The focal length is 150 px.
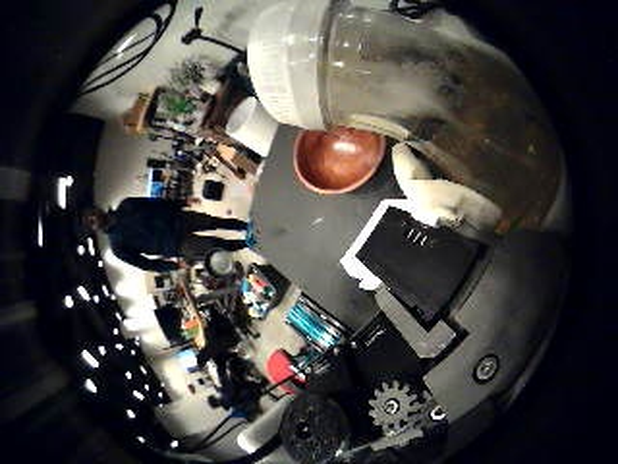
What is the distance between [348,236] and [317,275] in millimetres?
138

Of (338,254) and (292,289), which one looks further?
(292,289)

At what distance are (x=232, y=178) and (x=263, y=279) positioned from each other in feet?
5.770

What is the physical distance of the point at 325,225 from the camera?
0.383m

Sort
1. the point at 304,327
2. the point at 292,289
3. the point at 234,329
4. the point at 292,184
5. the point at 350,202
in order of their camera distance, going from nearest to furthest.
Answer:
the point at 350,202
the point at 292,184
the point at 304,327
the point at 292,289
the point at 234,329

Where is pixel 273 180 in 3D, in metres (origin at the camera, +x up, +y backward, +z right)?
(0.163, -0.486, -0.117)

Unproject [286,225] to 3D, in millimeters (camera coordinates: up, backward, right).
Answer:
(11, -456, -65)

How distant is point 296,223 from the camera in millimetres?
435

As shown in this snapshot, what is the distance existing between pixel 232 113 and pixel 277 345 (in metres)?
2.567

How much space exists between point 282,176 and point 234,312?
2.636m

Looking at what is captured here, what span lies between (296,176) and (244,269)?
2.038m

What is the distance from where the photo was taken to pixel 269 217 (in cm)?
49.8

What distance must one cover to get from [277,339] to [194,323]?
105.7 cm

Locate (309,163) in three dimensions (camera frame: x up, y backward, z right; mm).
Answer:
(155, -337, 5)

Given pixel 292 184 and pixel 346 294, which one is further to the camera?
pixel 292 184

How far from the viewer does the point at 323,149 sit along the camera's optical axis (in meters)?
0.348

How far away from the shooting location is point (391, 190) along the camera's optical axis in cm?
29.1

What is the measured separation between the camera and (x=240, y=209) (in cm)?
208.1

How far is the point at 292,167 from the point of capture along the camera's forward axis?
0.438m

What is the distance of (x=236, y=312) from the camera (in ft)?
7.168

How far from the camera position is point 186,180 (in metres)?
3.595

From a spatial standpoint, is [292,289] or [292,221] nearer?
[292,221]

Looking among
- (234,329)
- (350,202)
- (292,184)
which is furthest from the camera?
(234,329)
